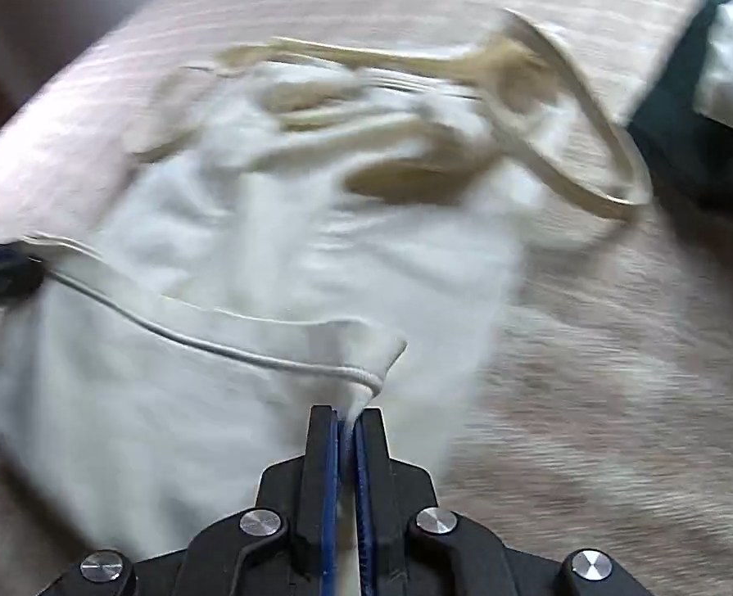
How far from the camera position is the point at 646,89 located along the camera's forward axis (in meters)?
0.183

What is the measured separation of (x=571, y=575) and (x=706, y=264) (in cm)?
14.9

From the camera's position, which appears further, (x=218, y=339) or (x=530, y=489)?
(x=218, y=339)

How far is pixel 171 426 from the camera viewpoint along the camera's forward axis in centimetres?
16.2

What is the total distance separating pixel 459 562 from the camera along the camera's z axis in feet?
0.224

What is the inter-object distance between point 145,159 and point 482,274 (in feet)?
0.737

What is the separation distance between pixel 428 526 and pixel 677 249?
155 mm

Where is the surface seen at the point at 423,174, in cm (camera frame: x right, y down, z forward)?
(2.4, -5.1, 20.5)

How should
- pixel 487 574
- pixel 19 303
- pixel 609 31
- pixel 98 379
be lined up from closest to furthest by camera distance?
pixel 487 574, pixel 98 379, pixel 19 303, pixel 609 31

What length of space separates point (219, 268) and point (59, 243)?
77 mm

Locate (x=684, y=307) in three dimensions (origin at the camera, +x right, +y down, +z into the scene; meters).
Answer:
(0.115, 0.004, 0.156)

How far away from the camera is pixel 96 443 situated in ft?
0.531

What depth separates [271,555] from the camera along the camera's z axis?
7.3 centimetres

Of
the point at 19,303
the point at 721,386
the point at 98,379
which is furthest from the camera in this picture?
the point at 19,303

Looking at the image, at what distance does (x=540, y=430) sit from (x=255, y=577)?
11.1cm

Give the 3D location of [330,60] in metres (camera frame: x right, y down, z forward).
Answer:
(-0.020, -0.140, 0.275)

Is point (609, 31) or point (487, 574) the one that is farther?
point (609, 31)

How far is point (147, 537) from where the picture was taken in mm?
140

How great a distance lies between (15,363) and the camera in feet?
0.620

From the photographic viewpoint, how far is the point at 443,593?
0.067 metres

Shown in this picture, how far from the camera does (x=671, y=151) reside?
168 mm

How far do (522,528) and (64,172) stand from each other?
0.390 metres

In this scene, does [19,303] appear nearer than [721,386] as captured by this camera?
No
